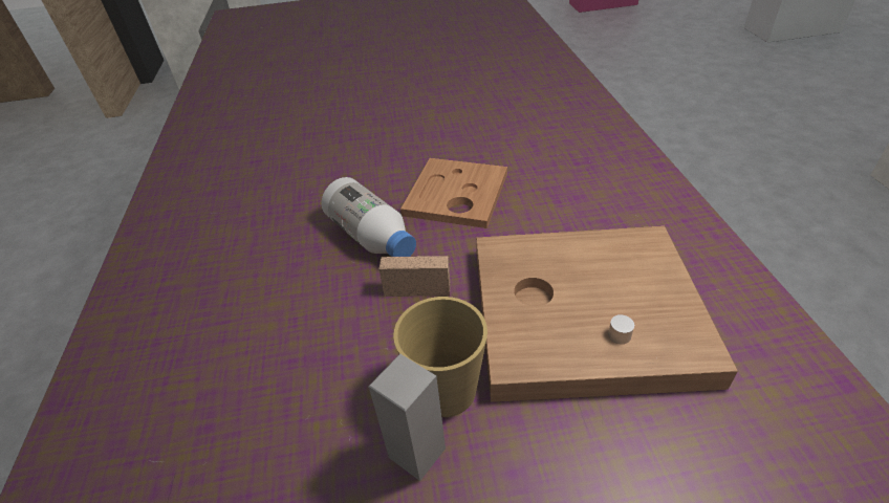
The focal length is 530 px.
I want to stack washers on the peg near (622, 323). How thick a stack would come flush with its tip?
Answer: about 1.6 centimetres
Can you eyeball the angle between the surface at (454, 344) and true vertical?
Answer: about 8°
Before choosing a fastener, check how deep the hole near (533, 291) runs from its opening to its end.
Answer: about 1.4 centimetres
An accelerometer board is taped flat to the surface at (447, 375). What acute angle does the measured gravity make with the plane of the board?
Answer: about 7°
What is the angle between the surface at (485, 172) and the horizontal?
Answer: about 0°
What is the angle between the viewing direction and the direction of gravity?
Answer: about 47°
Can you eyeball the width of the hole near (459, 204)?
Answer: about 3.1 centimetres
